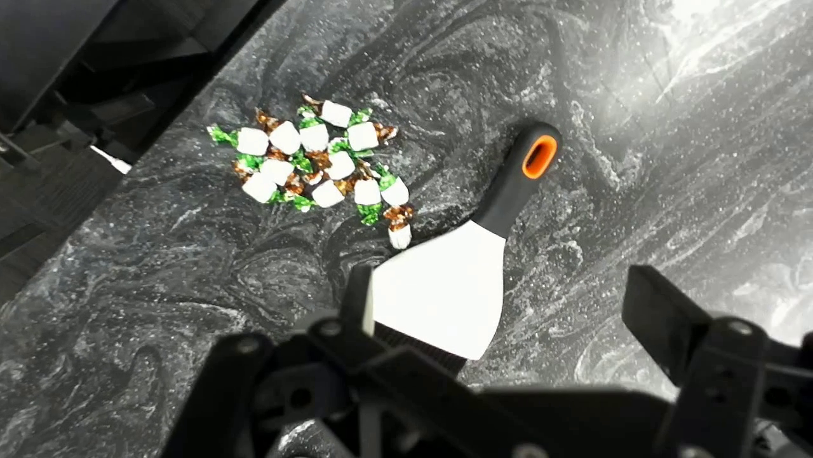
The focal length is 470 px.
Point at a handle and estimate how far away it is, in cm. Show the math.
Location: (537, 144)
Edges: (488, 230), (548, 124)
Apparent span = √((548 − 488)² + (230 − 124)²) = 122 px
True span ≈ 9.8 cm
Distance from the camera = focal length × true span / apparent span = 470 × 9.8 / 122 = 37.8 cm
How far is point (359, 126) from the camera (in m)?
0.363
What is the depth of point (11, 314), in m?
0.404
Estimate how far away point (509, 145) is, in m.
0.398
